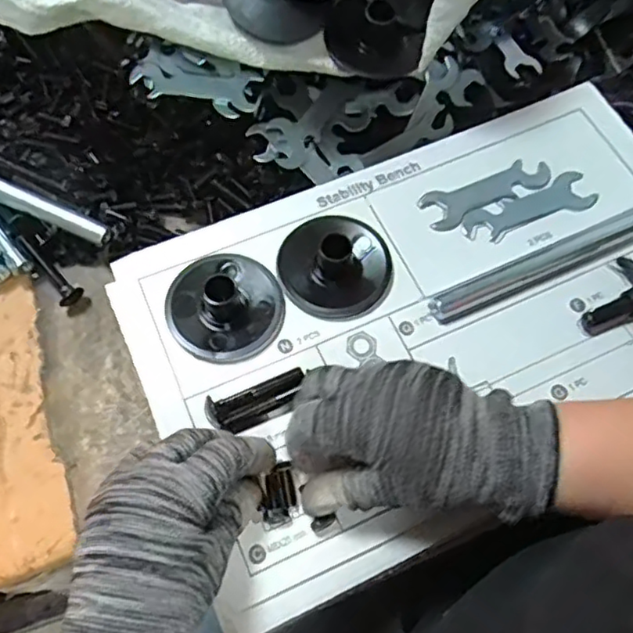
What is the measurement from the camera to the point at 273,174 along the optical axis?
1.514 ft

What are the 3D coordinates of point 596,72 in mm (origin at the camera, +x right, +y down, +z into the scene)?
(228, -199, 509)

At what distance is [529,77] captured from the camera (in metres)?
0.483

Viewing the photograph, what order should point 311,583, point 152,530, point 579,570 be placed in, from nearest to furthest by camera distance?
point 579,570
point 152,530
point 311,583

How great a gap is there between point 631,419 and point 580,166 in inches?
8.60

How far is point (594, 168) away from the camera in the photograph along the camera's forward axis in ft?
1.440

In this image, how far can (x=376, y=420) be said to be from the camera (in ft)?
0.941

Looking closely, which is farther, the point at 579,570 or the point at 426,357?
the point at 426,357

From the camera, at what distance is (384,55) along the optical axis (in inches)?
16.60

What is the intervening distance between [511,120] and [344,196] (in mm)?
138

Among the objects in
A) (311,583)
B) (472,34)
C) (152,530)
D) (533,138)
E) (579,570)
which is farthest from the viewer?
(472,34)

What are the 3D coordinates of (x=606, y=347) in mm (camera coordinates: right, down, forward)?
(179, 19, 385)

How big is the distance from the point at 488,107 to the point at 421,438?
0.298 metres

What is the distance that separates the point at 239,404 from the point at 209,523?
0.081 m

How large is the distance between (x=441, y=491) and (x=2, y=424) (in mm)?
284

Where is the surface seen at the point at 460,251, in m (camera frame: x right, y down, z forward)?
(0.096, -0.043, 0.415)

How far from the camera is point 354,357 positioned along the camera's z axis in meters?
0.380

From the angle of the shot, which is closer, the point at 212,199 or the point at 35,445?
the point at 35,445

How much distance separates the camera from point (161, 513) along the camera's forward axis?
26.7 centimetres

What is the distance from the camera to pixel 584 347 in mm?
386

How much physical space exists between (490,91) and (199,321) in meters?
0.288

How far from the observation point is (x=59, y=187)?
1.459 ft
